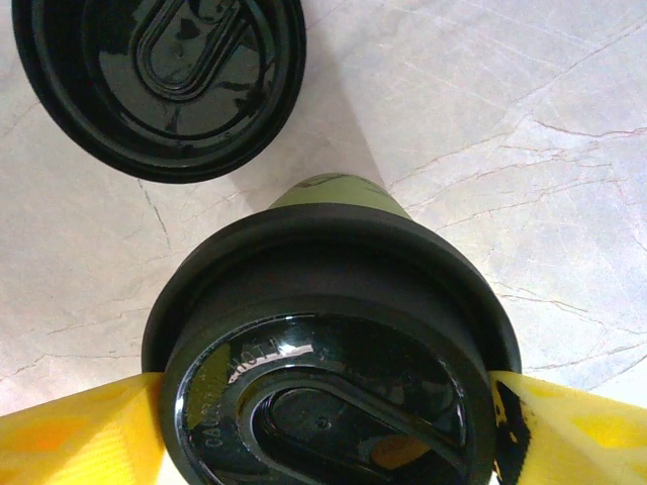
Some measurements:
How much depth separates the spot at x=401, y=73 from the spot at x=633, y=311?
about 3.5 centimetres
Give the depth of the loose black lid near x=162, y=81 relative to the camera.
about 14.5 centimetres
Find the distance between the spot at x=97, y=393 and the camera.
about 7.9 centimetres
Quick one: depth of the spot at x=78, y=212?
about 20.0 centimetres
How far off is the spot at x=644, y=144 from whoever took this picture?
about 17.1 centimetres
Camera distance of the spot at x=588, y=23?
about 15.6 centimetres
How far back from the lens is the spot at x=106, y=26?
about 13.9 centimetres
